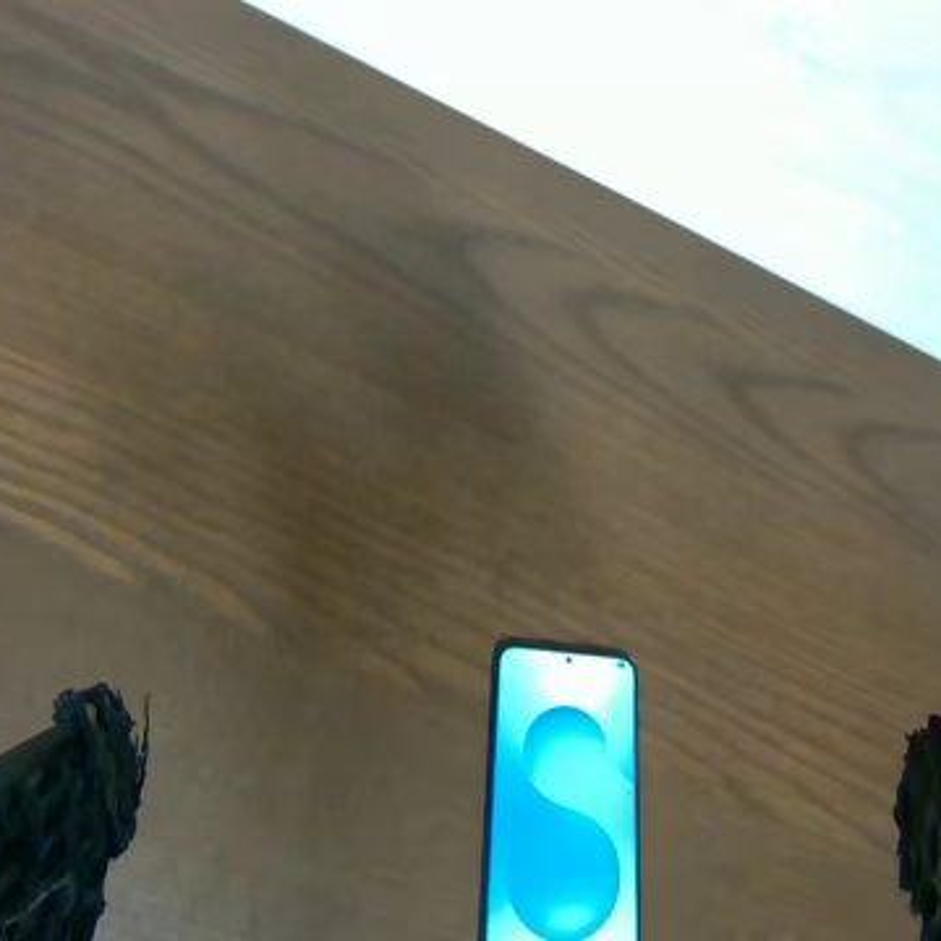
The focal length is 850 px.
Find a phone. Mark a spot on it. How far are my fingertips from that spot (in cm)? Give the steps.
Where the fingertips would meet: at (510, 771), depth ≈ 9.5 cm
Phone: at (560, 806), depth ≈ 39.6 cm
Ahead = object depth - fingertip depth = 39.6 - 9.5 = 30.1 cm
Right of the fingertips ≈ 2.0 cm
Down from the fingertips ≈ 12.3 cm
Distance = √(ahead² + right² + down²) = √(30.1² + 2.0² + 12.3²) = 32.6 cm
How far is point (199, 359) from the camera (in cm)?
42.4
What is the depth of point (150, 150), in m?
0.459
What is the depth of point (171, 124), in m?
0.470
